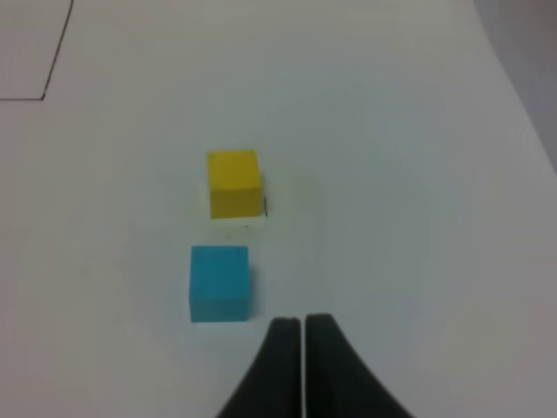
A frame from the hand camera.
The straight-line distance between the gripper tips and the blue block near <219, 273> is 9 in.
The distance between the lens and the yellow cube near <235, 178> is 16 in.
